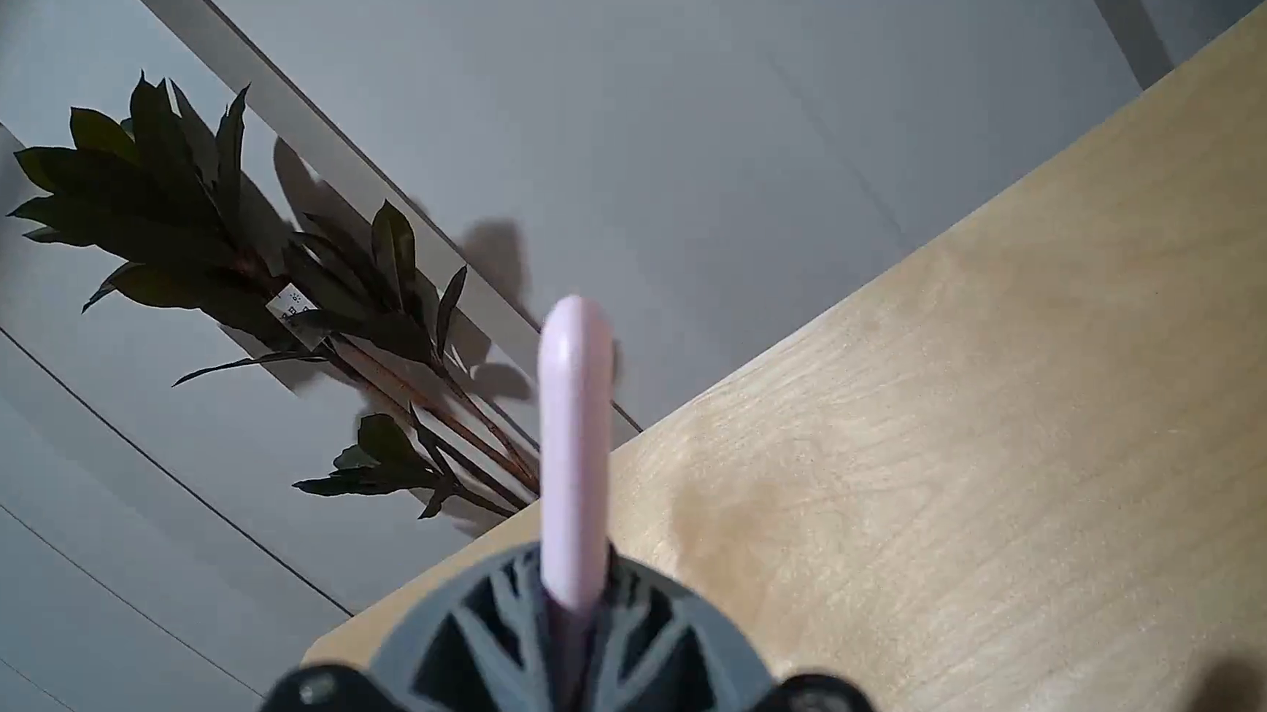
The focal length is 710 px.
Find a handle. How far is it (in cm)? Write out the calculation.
Position in the image: (570, 441)
Endpoints: (569, 612), (578, 296)
Size in pixels = √((578 − 569)² + (612 − 296)²) = 316 px
Actual size ≈ 4.5 cm
Depth = focal length × actual size / size in pixels = 710 × 4.5 / 316 = 10.1 cm
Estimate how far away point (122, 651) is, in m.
2.098
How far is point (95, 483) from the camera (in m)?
1.962
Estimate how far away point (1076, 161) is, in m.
0.341
